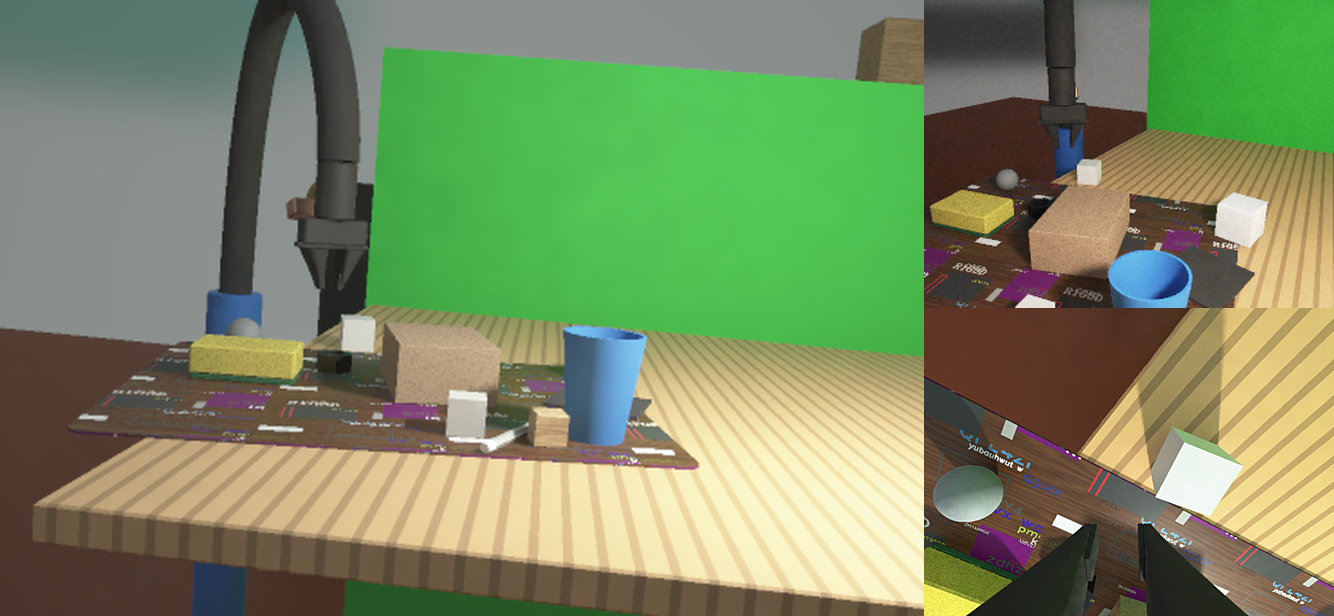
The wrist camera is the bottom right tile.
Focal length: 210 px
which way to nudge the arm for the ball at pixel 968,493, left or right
left

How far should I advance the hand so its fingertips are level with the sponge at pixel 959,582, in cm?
roughly 5.1 centimetres

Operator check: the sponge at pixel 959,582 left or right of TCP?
left

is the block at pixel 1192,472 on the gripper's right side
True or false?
true

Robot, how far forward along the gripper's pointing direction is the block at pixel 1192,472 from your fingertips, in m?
roughly 0.039 metres

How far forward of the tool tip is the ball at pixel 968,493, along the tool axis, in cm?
roughly 4.1 centimetres

